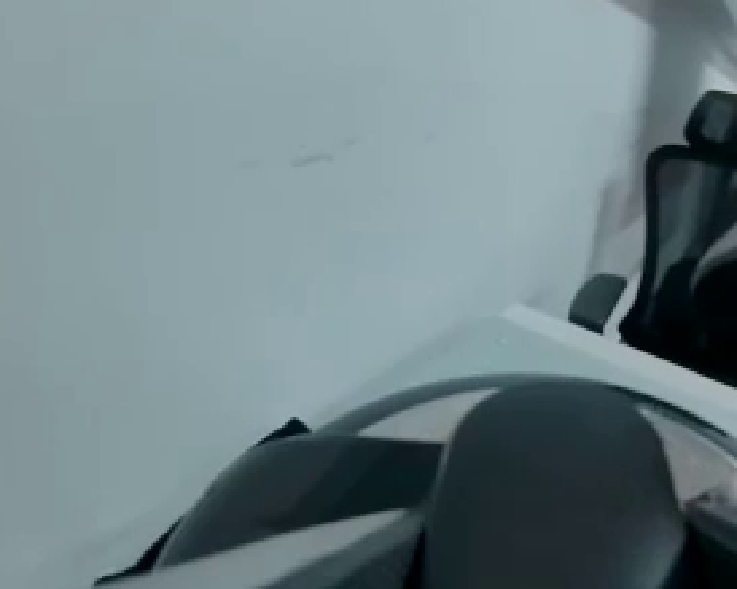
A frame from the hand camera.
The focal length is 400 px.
Q1. Is the spot at pixel (458, 512) or the spot at pixel (410, 262) the nearer one?
A1. the spot at pixel (458, 512)

Q2. What depth does the camera see the spot at pixel (566, 310) at? Measure in m.
A2. about 0.98 metres

Q3. Distance, the spot at pixel (458, 512) to the spot at pixel (205, 100)? Measure in m.
A3. about 0.38 metres

Q4. Distance of the spot at pixel (555, 520) from the lens? Measure in m.
A4. about 0.07 metres

